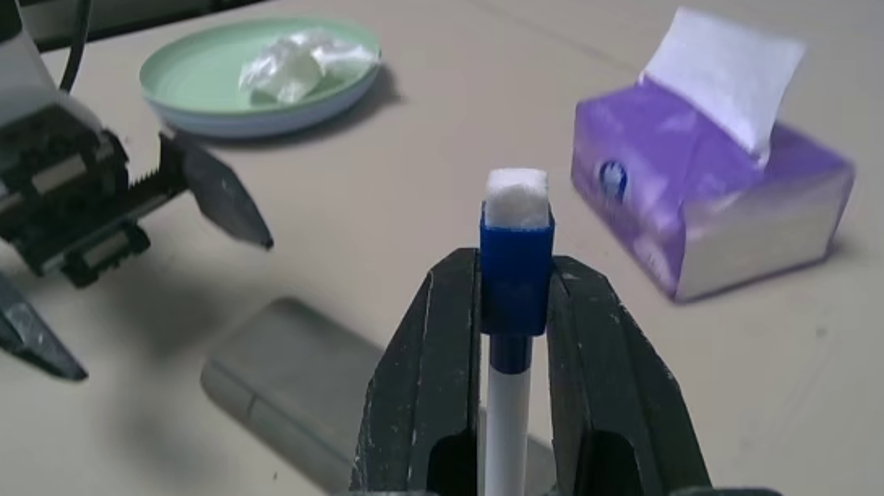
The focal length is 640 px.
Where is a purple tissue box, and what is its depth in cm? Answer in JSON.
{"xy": [709, 221], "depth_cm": 31.2}
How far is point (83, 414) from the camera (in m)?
0.287
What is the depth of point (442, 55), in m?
0.601
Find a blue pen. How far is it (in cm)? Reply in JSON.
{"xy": [514, 213], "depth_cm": 12.1}
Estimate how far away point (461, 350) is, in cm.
9.6
